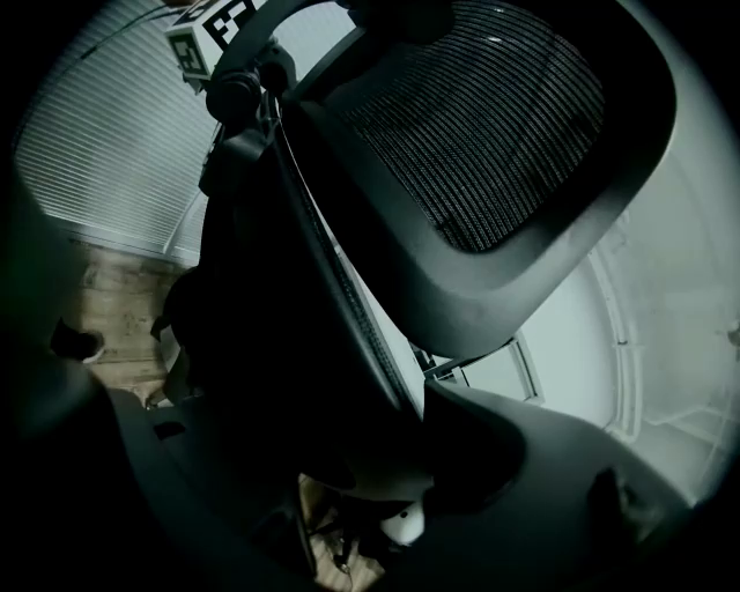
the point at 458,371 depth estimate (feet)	5.5
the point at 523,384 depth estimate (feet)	4.6
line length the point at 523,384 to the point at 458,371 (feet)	2.5
